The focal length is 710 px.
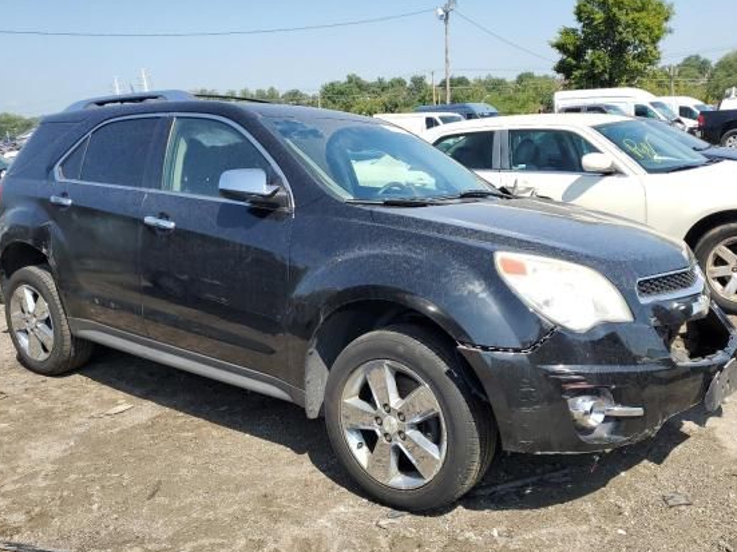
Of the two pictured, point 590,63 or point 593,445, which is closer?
point 593,445

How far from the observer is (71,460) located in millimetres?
3667

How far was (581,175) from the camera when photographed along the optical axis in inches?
252

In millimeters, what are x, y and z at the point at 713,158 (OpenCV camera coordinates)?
(3339, -1139, 6783)

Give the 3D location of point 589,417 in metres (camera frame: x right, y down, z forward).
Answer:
(0.84, 0.54, 2.67)

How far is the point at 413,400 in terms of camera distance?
2894 millimetres

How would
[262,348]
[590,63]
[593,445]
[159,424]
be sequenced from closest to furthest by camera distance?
[593,445]
[262,348]
[159,424]
[590,63]

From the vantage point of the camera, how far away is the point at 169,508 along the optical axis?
3129 millimetres

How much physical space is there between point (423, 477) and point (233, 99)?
2.61m

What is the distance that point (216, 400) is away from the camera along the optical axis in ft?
14.6

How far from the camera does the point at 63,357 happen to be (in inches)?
188

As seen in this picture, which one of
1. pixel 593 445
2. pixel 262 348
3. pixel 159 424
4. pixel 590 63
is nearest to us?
pixel 593 445

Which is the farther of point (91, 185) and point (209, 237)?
point (91, 185)

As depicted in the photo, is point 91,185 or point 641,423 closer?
point 641,423

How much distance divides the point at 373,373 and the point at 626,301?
3.51 feet

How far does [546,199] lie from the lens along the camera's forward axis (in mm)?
4305

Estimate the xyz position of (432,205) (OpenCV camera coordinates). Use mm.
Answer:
(311, -343, 3433)

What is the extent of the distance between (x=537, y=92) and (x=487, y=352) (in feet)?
192

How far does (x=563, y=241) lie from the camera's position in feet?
9.69

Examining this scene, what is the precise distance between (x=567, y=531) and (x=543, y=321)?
0.89 m

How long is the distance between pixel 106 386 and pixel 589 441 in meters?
3.33

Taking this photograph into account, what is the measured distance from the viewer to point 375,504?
10.2 ft

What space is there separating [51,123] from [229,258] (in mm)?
2170
